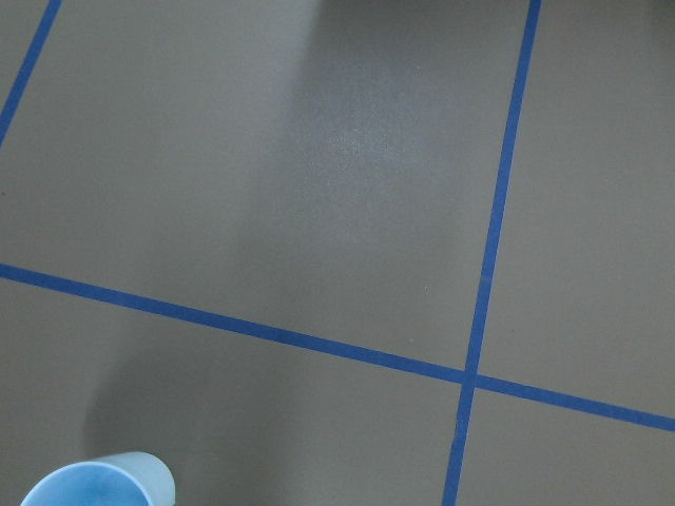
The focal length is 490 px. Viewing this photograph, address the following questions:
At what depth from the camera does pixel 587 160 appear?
1.364 feet

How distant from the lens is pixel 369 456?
1.176 ft

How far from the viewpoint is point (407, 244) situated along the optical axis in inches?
15.35

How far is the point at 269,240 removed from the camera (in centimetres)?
38.2

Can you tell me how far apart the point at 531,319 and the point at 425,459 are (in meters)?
0.136

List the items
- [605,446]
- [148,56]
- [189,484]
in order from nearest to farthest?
[189,484] < [605,446] < [148,56]

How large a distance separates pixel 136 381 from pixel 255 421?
92 mm

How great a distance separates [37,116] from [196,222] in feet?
0.506

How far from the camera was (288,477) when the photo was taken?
0.351 m

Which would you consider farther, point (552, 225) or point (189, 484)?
point (552, 225)

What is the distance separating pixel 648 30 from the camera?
446mm

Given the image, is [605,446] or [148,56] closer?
[605,446]

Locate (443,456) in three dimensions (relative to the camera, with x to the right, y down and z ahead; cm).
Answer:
(7.9, 15.4, 36.2)

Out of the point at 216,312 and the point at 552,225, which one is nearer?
the point at 216,312

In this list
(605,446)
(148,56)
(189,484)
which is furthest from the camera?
(148,56)

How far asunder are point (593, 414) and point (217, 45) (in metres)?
0.425

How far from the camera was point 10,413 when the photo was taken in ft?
1.128

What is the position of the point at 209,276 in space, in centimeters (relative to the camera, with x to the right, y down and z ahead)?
(-9.8, 2.0, 37.3)

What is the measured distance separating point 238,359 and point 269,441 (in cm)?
6.3

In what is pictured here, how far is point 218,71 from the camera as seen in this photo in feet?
1.327

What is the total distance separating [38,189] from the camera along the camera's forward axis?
0.375m

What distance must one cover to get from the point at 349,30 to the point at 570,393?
0.350 m

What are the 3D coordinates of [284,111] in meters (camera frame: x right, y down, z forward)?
(-0.044, -0.116, 0.402)
